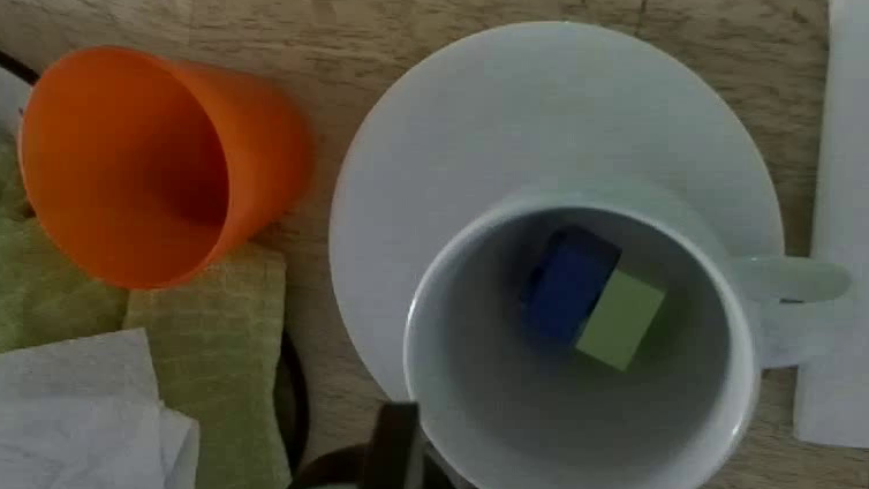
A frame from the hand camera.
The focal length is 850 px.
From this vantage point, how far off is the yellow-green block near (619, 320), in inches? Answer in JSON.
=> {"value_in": 11.2}
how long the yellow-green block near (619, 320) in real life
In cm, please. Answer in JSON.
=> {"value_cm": 3.1}
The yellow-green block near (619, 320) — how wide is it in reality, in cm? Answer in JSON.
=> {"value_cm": 1.9}
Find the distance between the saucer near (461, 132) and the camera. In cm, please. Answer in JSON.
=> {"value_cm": 31.2}
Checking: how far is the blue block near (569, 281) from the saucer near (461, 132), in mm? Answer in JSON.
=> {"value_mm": 73}
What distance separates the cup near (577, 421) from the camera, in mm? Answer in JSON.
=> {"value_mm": 276}
